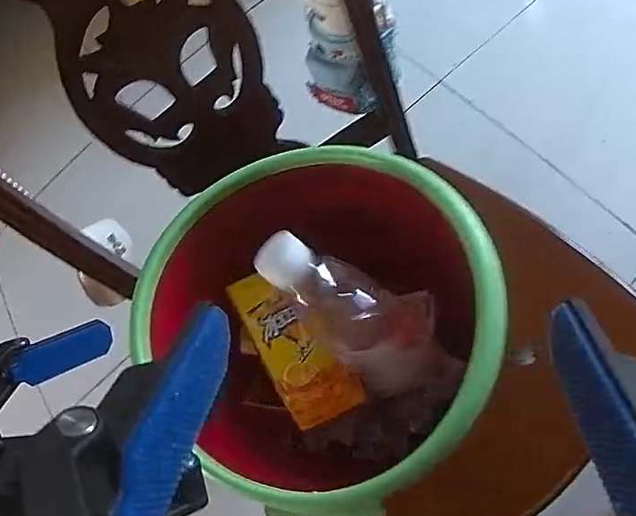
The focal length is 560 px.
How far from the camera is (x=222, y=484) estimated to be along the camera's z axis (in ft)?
1.067

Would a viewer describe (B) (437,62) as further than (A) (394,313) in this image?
Yes

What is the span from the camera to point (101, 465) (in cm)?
8.4

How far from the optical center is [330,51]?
55.2 centimetres

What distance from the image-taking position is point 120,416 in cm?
9.2

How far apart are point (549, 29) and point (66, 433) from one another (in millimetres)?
1297

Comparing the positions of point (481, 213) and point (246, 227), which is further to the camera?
point (481, 213)

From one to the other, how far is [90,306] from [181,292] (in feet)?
3.063

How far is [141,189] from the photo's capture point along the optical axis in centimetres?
129.7

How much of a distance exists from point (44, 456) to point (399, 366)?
0.341 metres

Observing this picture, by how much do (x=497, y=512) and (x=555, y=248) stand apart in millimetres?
279

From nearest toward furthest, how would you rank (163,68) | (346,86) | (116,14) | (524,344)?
(116,14) → (163,68) → (524,344) → (346,86)

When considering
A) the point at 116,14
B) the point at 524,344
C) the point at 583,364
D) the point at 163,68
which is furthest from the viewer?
the point at 524,344

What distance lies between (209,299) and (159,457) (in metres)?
0.351

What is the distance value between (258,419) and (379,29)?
1.221 ft

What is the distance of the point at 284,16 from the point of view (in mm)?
1357

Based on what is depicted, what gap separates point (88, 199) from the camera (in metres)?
1.346

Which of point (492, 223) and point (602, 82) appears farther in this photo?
point (602, 82)

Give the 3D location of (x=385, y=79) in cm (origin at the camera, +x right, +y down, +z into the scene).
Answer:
(6.7, -18.1, 53.9)

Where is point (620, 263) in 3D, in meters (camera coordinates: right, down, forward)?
(0.546, 0.026, 0.907)

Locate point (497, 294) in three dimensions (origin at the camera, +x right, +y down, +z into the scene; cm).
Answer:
(10.0, 2.2, 30.2)

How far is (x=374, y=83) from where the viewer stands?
1.794 feet

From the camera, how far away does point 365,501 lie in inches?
11.77
